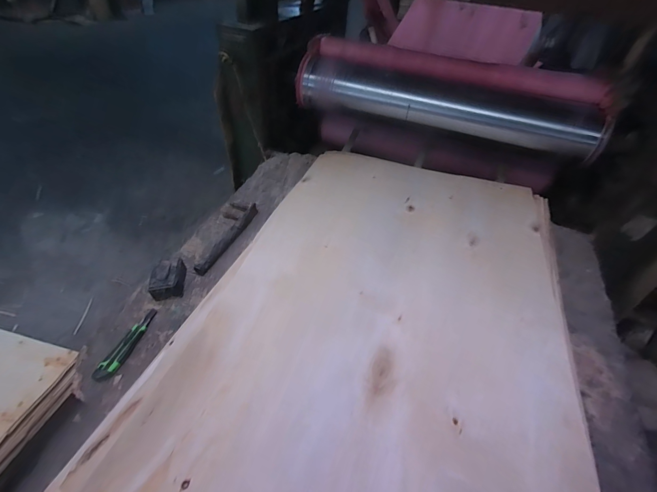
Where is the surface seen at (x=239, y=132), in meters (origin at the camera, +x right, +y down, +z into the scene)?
(-0.386, -0.495, 1.353)

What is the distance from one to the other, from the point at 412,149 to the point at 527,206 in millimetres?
527

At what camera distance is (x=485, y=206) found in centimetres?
108.6

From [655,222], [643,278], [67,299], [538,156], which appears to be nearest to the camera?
[655,222]

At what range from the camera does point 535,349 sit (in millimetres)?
709

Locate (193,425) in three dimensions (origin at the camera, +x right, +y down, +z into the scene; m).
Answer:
(-0.253, 0.337, 0.583)

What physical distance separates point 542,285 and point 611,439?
0.358m

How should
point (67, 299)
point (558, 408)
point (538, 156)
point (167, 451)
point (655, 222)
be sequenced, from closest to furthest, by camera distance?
1. point (167, 451)
2. point (558, 408)
3. point (655, 222)
4. point (538, 156)
5. point (67, 299)

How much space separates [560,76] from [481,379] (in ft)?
3.683

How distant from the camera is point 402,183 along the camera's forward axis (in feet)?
3.782

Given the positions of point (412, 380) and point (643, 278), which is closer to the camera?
point (412, 380)

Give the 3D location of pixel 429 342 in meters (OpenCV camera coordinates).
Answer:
(0.238, 0.227, 0.737)

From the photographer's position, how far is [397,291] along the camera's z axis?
825mm

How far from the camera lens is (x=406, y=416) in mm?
620

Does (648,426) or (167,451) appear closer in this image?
(167,451)

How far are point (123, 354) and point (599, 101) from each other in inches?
62.89

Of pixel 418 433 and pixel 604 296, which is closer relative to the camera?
pixel 418 433

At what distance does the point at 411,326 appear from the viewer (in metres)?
0.762

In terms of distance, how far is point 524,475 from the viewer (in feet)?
1.823

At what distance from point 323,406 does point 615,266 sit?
47.89 inches

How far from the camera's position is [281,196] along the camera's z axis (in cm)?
117.5

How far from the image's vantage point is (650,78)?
3.046ft

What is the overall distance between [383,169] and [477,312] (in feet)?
2.124
